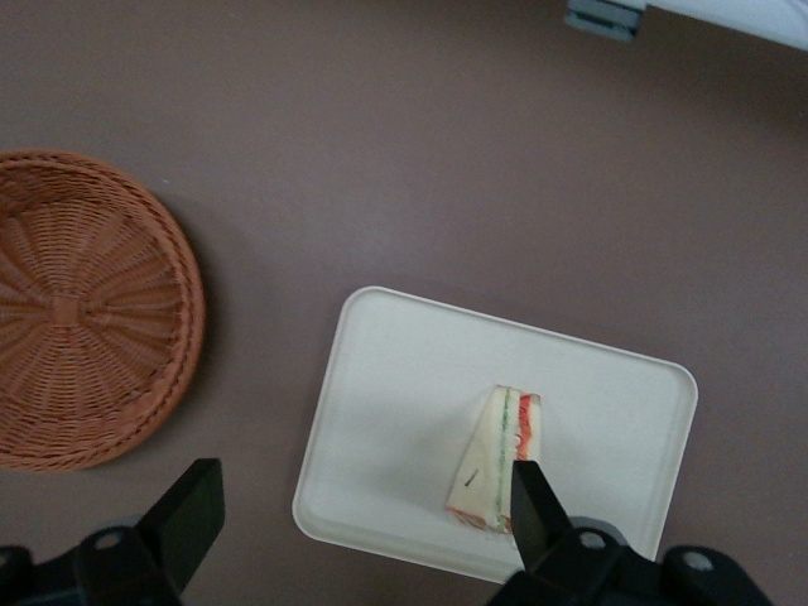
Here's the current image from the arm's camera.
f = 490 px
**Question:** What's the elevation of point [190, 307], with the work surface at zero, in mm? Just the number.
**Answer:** 56

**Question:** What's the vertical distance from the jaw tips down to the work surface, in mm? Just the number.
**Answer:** 340

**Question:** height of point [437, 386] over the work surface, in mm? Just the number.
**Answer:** 0

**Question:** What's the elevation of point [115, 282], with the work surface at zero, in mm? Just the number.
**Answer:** 16

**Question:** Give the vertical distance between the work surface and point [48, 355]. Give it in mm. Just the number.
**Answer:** 15

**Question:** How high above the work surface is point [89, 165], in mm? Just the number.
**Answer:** 56

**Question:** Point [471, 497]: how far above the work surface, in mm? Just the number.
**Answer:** 28

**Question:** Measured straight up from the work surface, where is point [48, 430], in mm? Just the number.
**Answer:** 25

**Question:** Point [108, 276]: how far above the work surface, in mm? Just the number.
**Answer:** 16

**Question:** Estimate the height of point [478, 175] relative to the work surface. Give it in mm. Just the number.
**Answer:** 0

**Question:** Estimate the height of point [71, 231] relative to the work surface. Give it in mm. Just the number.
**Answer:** 16

